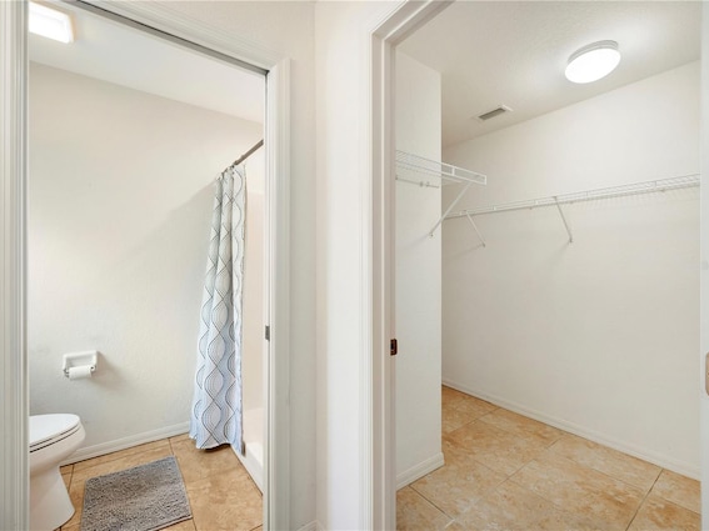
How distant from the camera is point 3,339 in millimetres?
819

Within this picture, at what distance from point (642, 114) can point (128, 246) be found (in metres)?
3.53

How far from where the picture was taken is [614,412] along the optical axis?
219 centimetres

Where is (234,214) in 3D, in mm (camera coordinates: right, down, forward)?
(-808, -342, 2068)

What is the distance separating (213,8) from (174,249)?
1.61 metres

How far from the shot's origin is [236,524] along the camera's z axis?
58.3 inches

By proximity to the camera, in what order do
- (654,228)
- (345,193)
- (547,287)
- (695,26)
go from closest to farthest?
(345,193) < (695,26) < (654,228) < (547,287)

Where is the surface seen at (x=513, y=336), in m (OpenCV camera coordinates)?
(1.36, 0.62, 2.73)

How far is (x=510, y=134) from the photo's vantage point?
2.74 m

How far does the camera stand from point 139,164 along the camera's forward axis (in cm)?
214

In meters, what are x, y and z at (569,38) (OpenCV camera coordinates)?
(1.15, -1.22, 1.70)

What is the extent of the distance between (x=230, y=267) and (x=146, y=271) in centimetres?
62

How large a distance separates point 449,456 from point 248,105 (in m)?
2.87

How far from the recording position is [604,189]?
7.26 ft

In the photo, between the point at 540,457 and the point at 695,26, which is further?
the point at 540,457

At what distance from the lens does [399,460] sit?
1788 mm

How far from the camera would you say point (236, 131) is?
2.53 meters

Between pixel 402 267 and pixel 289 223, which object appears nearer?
pixel 289 223

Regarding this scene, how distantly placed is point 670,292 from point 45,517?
3560mm

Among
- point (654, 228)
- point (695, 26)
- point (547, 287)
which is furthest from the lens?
point (547, 287)

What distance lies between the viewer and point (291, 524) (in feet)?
4.29

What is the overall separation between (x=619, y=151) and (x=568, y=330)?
4.28 feet

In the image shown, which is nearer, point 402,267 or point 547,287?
point 402,267
